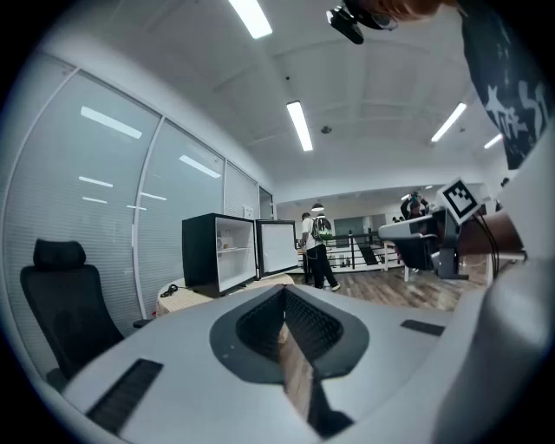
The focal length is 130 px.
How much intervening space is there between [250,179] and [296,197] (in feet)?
5.116

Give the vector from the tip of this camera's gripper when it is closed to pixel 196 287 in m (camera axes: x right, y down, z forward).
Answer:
(-0.534, 0.368, 0.599)

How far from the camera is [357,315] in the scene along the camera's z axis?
2.25 inches

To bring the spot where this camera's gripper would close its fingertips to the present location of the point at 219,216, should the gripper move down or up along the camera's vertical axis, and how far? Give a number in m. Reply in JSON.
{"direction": "up", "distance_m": 0.085}

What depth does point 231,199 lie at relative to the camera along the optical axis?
6.724ft

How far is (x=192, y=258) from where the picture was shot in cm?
73.3

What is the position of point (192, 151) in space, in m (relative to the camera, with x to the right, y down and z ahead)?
(-1.076, -0.878, 1.344)

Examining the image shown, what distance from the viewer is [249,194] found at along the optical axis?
2.614 meters

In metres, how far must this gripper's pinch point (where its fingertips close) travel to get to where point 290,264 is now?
1.058

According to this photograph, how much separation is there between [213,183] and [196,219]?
1162 mm

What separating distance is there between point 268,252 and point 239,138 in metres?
2.478

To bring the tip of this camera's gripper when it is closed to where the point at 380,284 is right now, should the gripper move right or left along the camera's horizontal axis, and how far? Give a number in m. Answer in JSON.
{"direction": "right", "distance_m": 1.893}

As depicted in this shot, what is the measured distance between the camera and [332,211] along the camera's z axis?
4177 millimetres

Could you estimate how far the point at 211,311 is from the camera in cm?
6.4

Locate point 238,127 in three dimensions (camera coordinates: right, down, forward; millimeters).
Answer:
(-837, -1999, 2352)

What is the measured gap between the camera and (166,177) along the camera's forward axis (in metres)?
1.049

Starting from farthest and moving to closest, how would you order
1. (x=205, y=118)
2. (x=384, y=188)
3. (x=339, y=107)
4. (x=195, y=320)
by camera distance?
1. (x=384, y=188)
2. (x=339, y=107)
3. (x=205, y=118)
4. (x=195, y=320)

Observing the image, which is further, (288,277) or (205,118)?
(205,118)

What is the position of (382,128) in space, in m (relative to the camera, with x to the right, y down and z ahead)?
(2.710, -2.428, 2.449)

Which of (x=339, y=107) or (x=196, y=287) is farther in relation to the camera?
(x=339, y=107)

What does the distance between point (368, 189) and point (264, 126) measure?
10.124 ft

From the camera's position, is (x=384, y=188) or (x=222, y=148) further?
(x=384, y=188)

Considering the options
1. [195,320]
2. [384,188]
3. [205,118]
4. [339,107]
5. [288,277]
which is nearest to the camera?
[195,320]

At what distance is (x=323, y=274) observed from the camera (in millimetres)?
2353

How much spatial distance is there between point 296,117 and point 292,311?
92.88 inches

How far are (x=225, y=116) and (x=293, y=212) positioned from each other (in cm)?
318.5

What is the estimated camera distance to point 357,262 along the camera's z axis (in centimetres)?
330.6
